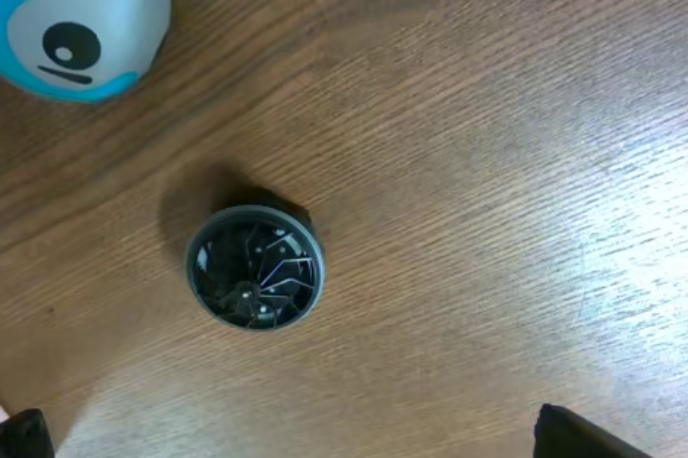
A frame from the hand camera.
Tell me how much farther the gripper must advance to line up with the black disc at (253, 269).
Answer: 8.5cm more.
